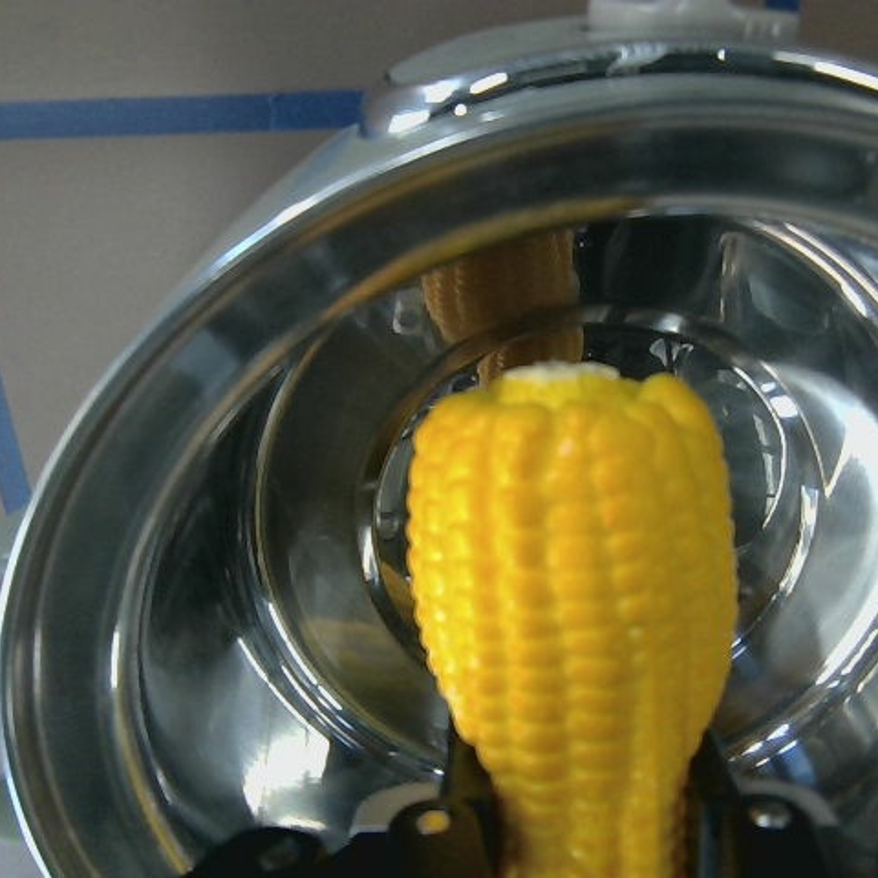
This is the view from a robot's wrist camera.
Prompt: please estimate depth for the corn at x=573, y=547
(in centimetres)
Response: The depth at the corn at x=573, y=547 is 12.1 cm.

